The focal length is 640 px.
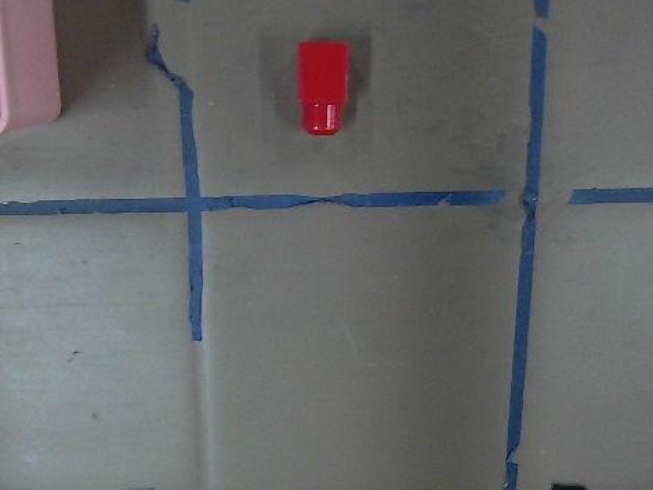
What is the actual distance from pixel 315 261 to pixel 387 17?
17.4cm

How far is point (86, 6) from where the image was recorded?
1.405ft

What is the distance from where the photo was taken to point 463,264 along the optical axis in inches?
18.35

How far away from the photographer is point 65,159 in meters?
0.447

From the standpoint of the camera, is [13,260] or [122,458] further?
[122,458]

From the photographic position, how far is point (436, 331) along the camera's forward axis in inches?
18.71

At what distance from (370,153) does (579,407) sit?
251 millimetres

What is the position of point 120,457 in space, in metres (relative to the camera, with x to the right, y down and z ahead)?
(-0.161, 0.166, 0.489)

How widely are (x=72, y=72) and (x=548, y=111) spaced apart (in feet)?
1.076

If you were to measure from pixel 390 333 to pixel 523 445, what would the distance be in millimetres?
140

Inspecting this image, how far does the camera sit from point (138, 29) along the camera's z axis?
0.432 meters

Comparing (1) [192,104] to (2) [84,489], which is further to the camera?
(2) [84,489]

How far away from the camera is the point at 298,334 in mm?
474

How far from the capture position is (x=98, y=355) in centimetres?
47.4

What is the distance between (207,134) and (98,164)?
0.081 meters

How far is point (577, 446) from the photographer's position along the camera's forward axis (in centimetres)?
49.4

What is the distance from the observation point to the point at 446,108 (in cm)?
44.6

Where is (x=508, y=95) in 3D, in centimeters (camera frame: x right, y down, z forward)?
(12.5, -10.2, 44.5)

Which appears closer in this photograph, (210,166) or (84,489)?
(210,166)

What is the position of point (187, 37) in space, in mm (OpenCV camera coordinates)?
(-94, -140, 434)

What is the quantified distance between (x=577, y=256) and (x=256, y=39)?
274mm
